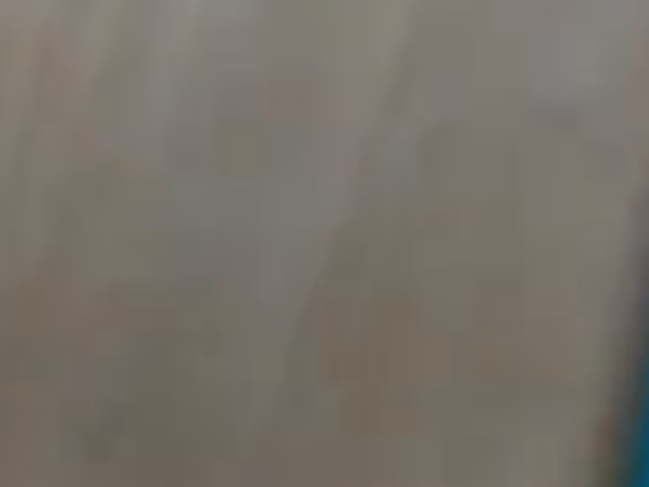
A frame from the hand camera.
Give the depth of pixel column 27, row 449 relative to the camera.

The camera is 12.3 centimetres from pixel column 27, row 449.

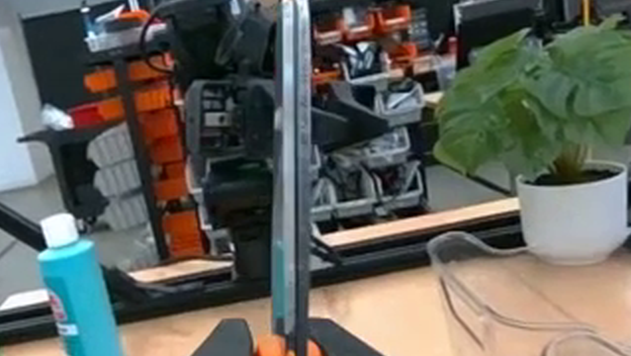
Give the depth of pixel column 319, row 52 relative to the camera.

The camera is 225.2 centimetres from pixel column 319, row 52.

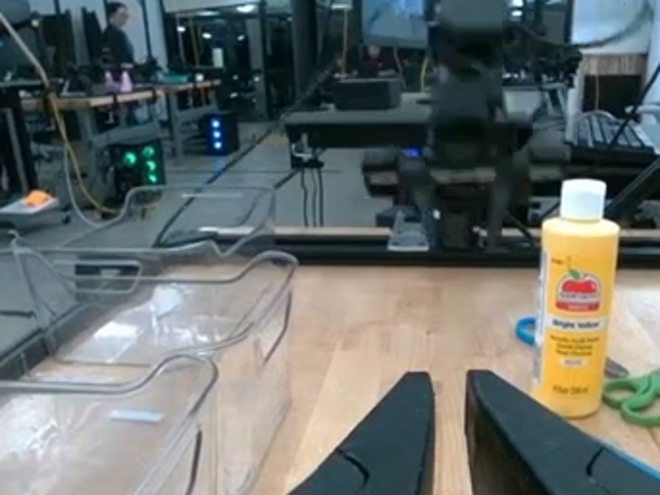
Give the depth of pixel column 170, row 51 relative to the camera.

The camera is 526.8 centimetres from pixel column 170, row 51.

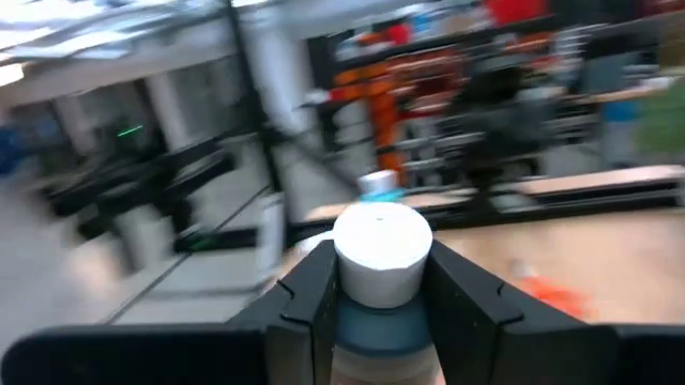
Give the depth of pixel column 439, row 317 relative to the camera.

The camera is 8.4 centimetres from pixel column 439, row 317.

